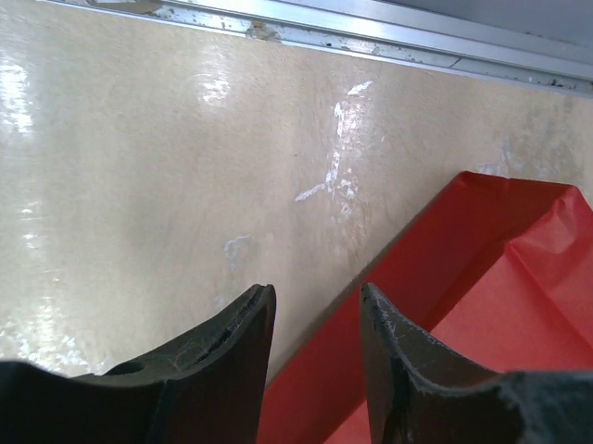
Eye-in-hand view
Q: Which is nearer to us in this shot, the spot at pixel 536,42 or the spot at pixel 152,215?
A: spot at pixel 152,215
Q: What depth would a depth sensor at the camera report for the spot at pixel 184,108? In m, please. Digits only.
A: 0.204
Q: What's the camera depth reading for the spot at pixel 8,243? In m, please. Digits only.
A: 0.203
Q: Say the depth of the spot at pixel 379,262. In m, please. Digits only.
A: 0.236
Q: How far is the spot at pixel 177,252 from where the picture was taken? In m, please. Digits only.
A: 0.219
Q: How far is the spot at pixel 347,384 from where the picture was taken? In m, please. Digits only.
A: 0.178
